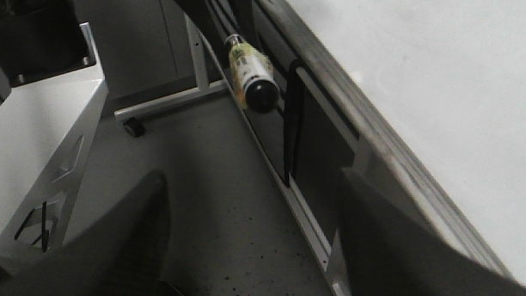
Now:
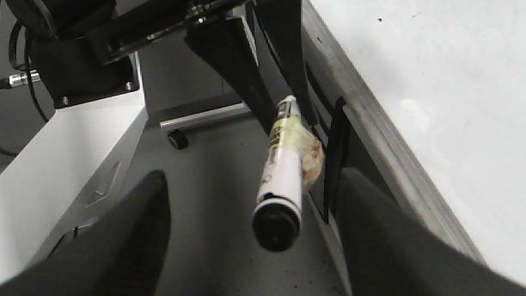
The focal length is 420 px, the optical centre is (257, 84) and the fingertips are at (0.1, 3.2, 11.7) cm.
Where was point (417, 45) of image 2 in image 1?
out of view
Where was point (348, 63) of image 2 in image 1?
[298, 19]
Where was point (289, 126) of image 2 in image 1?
[245, 47]
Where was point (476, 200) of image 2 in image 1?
[416, 121]
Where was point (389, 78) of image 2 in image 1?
[336, 29]
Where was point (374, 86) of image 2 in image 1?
[323, 37]
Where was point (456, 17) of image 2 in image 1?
out of view
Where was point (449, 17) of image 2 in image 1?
out of view
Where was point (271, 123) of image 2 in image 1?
[227, 52]
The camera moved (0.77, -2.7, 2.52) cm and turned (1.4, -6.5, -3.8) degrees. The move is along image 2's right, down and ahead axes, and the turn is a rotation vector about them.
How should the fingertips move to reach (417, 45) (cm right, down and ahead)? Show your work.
In image 1: out of view, so can't triangulate
Estimated depth ≈ 30.3 cm
Right of the camera = (x - centre x) * depth / focal length = (417 - 257) * 30.3 / 420 = 11.5 cm
Down from the camera = (y - centre y) * depth / focal length = (45 - 84) * 30.3 / 420 = -2.8 cm
Offset = (right, down, depth) - fingertips = (11.5, -2.8, 30.3) - (0.1, 3.2, 11.7) = (11.4, -6.0, 18.6) cm
Between the fingers? no
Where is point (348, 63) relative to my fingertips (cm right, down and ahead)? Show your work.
In image 1: (298, 19)
Lens distortion: small
Without the rotation = (298, 19) rotated by (-1.4, 6.5, 3.8) degrees = (351, 33)
Parallax in y = 33 - 63 = -30 px
Pixels from centre = 33 - 84 = -51 px
Depth = (focal length * move down - pixels from centre * move ahead) / parallax = (420 * (-2.7) - (-51) * 2.52) / (-30) = (-1134 - (-128.52)) / (-30) = -1005.48 / (-30) = 33.5 cm
Right of the camera = (x - centre x) * depth / focal length = (348 - 257) * 33.5 / 420 = 7.3 cm
Down from the camera = (y - centre y) * depth / focal length = (63 - 84) * 33.5 / 420 = -1.7 cm
Offset = (right, down, depth) - fingertips = (7.3, -1.7, 33.5) - (0.1, 3.2, 11.7) = (7.2, -4.9, 21.8) cm
Between the fingers? no
